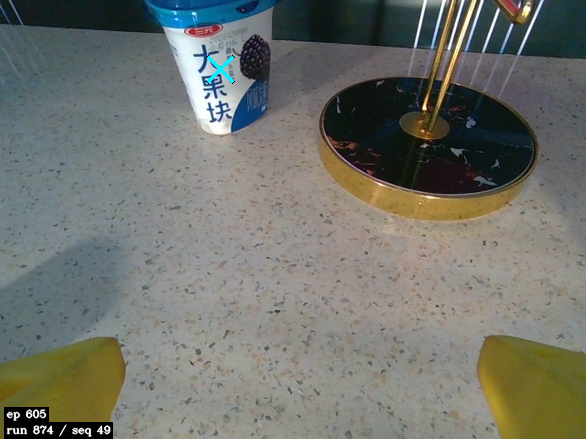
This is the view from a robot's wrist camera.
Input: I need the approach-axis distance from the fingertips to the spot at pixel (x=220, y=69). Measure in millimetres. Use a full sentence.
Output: The approach depth from the fingertips to the spot at pixel (x=220, y=69) is about 198 mm.
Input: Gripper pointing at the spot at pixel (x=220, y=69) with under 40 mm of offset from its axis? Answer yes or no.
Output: No.
